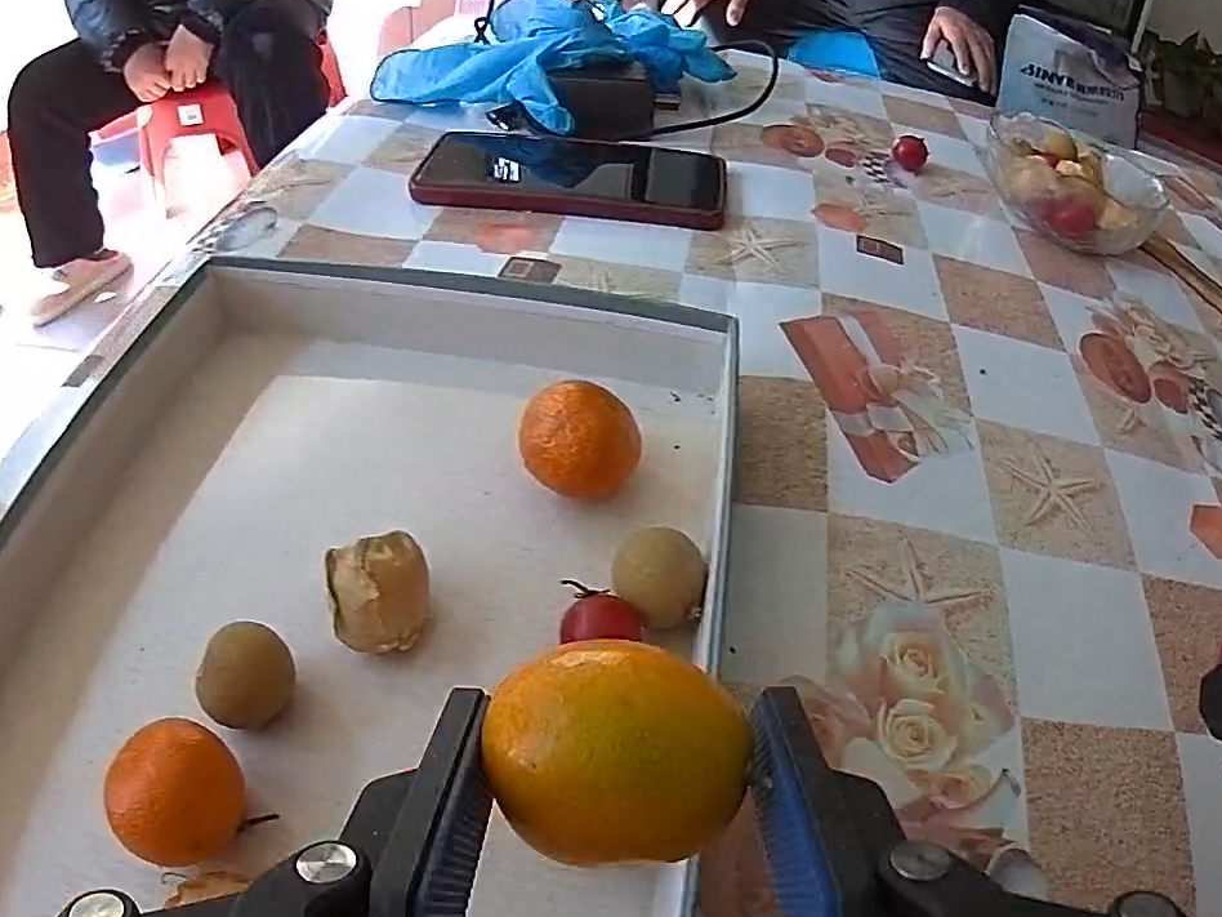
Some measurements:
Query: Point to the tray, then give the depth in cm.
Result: [226, 289], 28 cm
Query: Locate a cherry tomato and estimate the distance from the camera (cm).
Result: [597, 618], 20 cm
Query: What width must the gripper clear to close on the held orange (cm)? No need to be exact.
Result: 4 cm
